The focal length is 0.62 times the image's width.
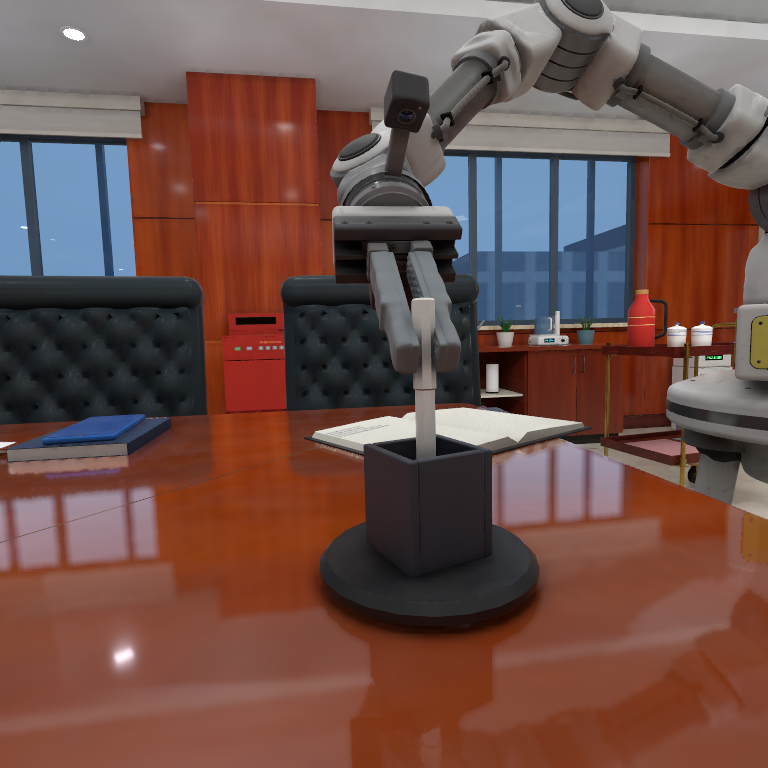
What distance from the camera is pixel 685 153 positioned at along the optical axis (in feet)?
14.003

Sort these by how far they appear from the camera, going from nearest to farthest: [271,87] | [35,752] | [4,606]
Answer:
1. [35,752]
2. [4,606]
3. [271,87]

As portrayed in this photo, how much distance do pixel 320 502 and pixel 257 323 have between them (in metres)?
3.104

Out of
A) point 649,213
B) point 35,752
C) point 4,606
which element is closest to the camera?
point 35,752

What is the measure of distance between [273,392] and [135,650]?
9.662 ft

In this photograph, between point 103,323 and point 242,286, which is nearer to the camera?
point 103,323

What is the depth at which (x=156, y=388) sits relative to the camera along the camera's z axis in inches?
55.29

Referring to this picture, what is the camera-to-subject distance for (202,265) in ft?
10.820

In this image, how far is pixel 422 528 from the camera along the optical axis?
0.221 meters

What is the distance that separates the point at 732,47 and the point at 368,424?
3.926m

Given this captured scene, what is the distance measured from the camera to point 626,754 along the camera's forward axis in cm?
14.0

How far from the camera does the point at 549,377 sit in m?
3.720

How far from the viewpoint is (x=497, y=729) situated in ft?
0.493

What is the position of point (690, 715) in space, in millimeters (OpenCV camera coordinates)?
(96, 104, 154)

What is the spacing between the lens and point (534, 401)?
3719 mm

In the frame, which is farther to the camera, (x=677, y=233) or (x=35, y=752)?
(x=677, y=233)

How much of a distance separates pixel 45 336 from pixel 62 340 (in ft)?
0.179

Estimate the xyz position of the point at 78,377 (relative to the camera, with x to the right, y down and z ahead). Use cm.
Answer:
(-84.2, -1.8, 135.5)

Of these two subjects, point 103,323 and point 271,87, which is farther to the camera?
point 271,87

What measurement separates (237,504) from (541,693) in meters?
0.255

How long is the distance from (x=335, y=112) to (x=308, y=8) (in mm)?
1183

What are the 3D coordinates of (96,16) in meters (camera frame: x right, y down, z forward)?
(-1.534, -1.961, 2.624)

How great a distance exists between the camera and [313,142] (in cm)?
333.9
